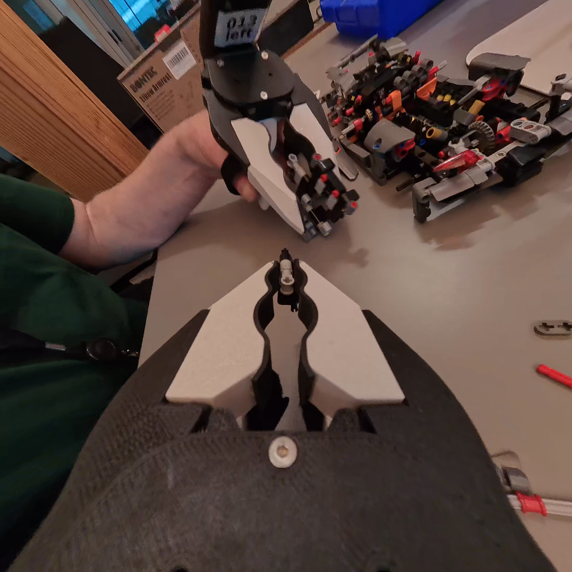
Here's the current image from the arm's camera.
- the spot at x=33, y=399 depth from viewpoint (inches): 8.7
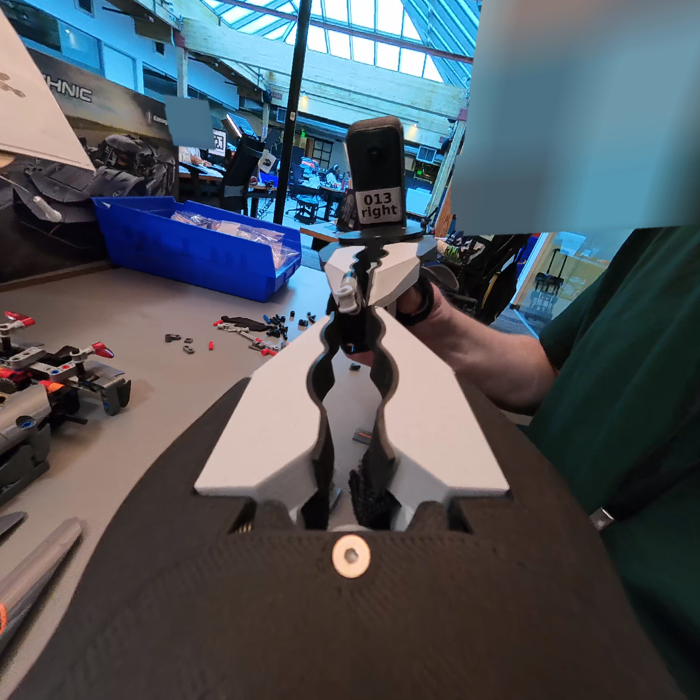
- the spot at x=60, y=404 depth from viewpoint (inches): 9.1
